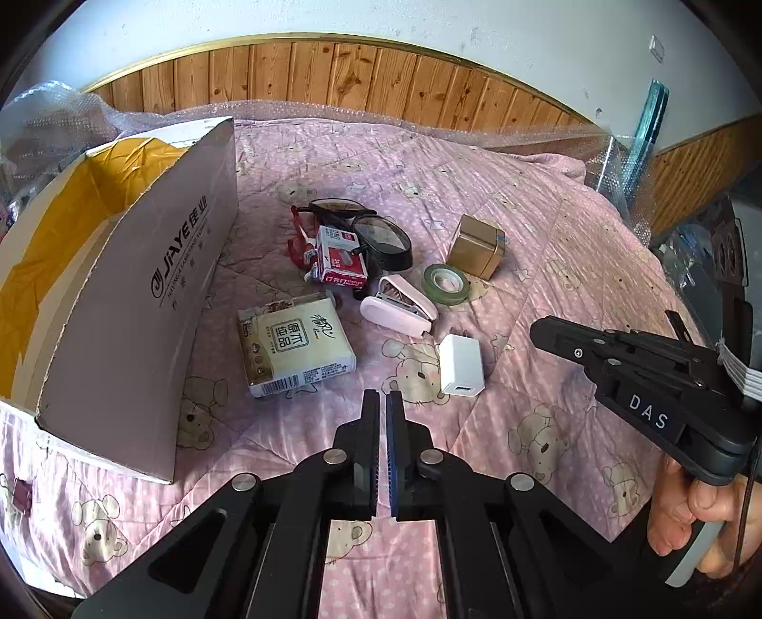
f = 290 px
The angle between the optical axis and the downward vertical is 40 degrees.
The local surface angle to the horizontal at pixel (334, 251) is 11 degrees.
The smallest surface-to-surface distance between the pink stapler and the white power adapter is 1.4 cm.
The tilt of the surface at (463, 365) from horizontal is 6 degrees.
